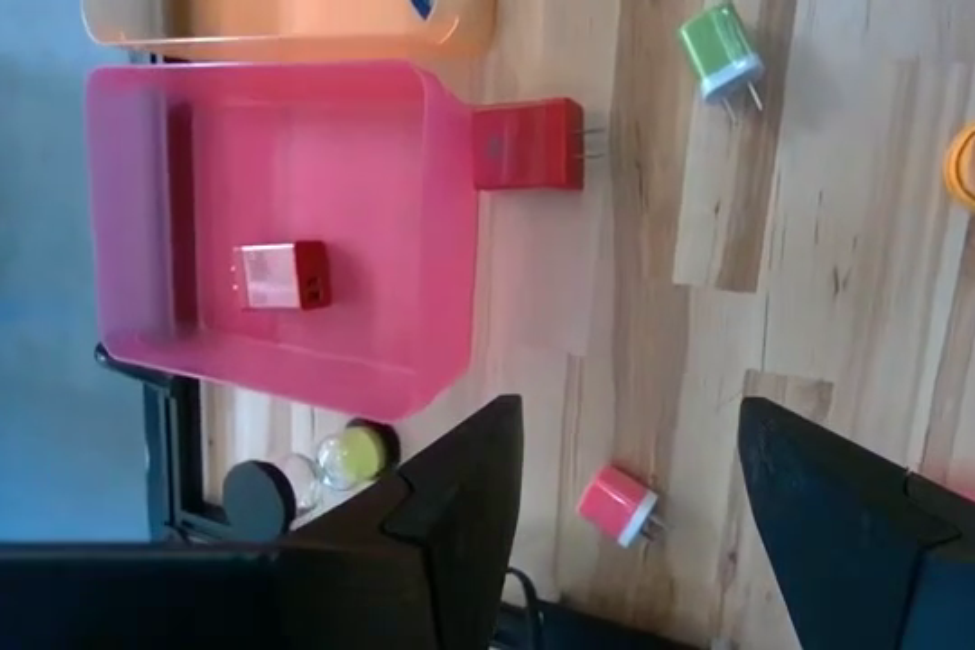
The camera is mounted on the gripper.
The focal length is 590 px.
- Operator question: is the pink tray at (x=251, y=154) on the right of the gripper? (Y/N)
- N
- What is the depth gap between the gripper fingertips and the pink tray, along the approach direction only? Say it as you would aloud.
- thirty-three centimetres
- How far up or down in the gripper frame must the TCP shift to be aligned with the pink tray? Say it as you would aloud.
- three centimetres up
